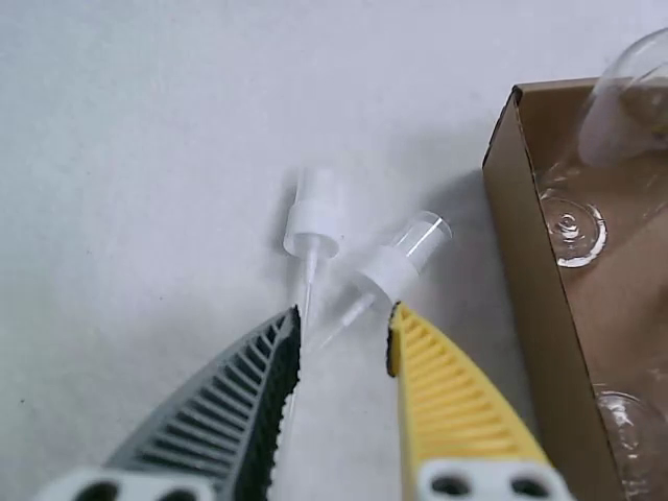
Q1. From this vantage point, how far off is the spot at pixel 347,422?
A1. 19.5 centimeters

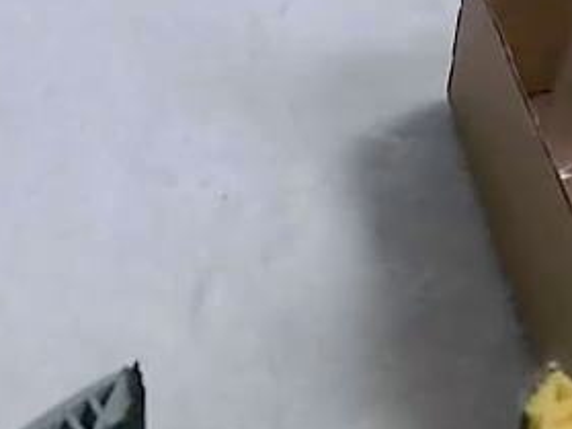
Q2. From this vantage point, how far off is the spot at pixel 298,321?
A2. 25.5 centimeters

